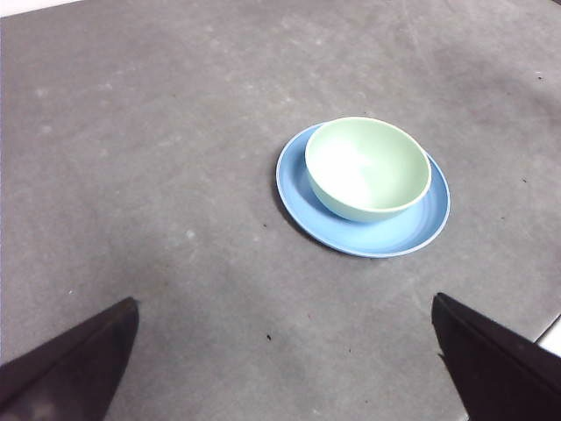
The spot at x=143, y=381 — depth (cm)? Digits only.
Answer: 33.4
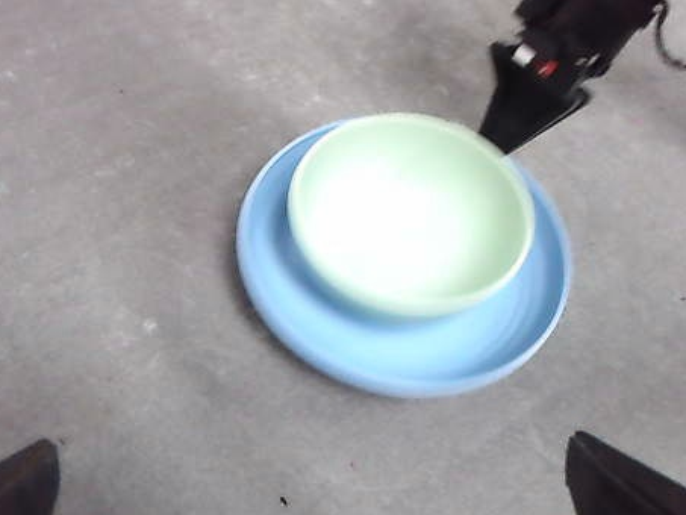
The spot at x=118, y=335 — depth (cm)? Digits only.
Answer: 41.3
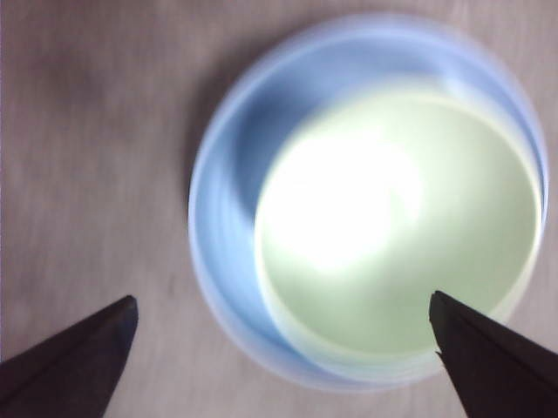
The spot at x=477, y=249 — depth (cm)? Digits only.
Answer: 20.7
